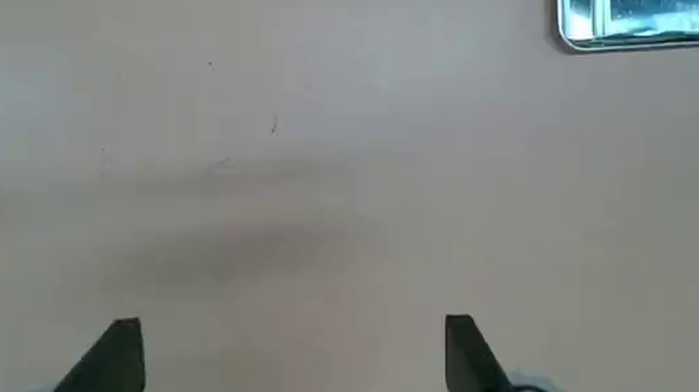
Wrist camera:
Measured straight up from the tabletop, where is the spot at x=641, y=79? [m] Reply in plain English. Its height is 0.000 m.
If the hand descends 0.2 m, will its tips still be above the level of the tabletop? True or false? true
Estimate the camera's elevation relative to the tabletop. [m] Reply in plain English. It's 0.556 m up.
